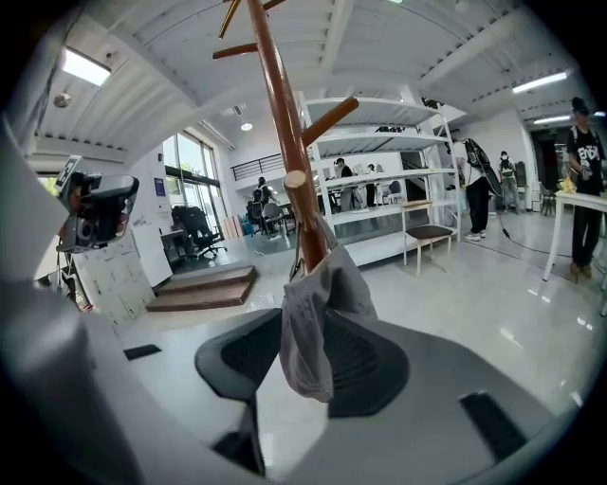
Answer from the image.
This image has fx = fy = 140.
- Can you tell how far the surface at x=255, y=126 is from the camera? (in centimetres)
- 483.6 cm
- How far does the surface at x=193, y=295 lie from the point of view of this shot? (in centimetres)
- 163.1 cm
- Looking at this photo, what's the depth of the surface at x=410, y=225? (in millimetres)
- 2168 mm
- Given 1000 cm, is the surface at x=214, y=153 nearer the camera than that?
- yes
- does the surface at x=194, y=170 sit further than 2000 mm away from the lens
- yes
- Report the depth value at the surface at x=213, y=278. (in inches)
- 72.6 in
